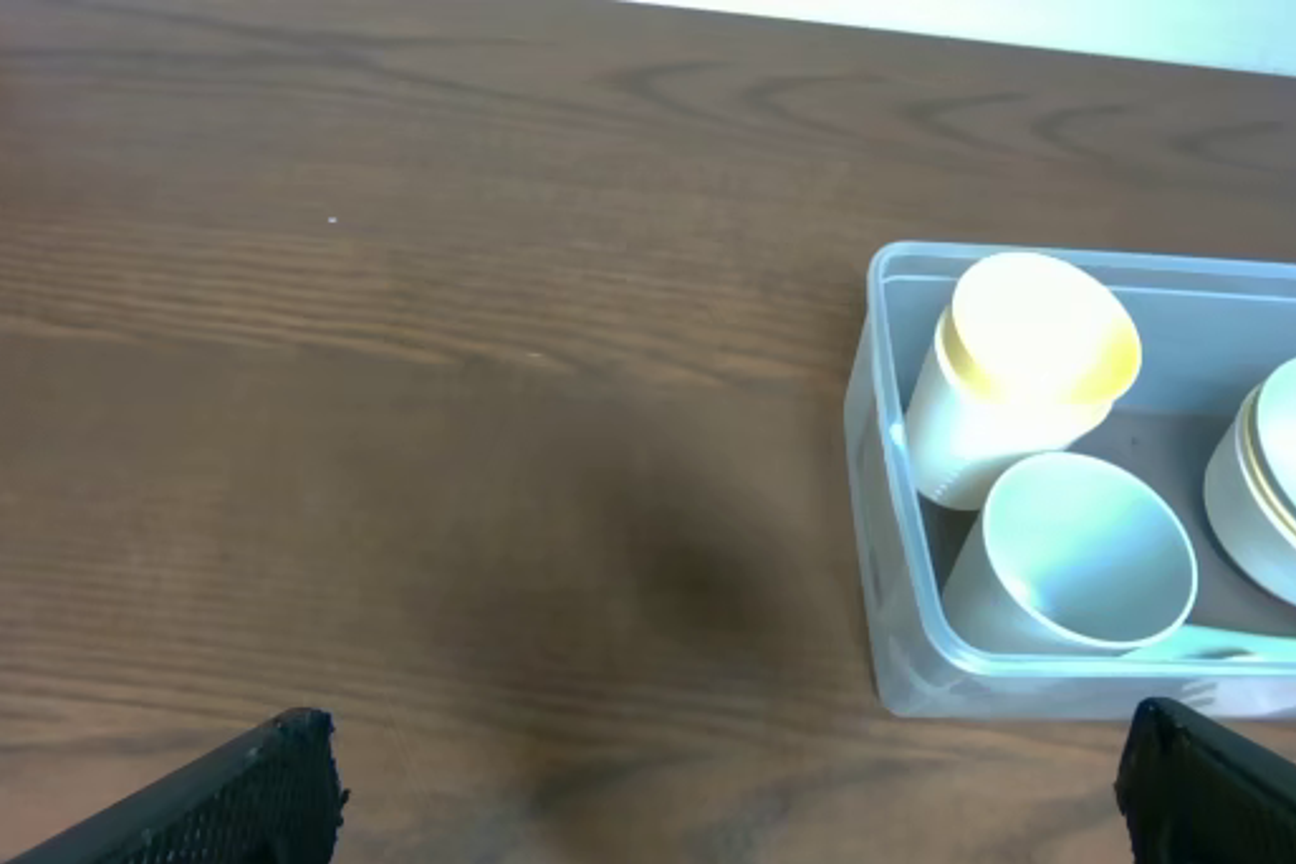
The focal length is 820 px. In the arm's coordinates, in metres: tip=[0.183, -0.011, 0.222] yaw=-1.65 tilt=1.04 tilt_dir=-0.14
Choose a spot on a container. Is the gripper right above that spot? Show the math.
Container: pixel (1231, 317)
Spot straight below the gripper: below the picture
Offset right in the picture ≈ 0.258 m
Offset up in the picture ≈ 0.241 m
Picture right, in the arm's axes = (cos(yaw), sin(yaw)) = (cos(-1.65), sin(-1.65)) = (-0.079, -0.997)
Picture up, in the arm's axes = (-sin(yaw), cos(yaw)) = (0.997, -0.079)
Move = offset right × picture right + offset up × picture up = 0.258 × (-0.079, -0.997) + 0.241 × (0.997, -0.079) = (0.220, -0.276) m
New position = tip + move = (0.183, -0.011) + (0.220, -0.276) = (0.403, -0.287) m
Distance to move = √(0.220² + (-0.276)²) = 0.353 m
Lined up (within 0.02 m)? 0.353 ≥ 0.02, so no
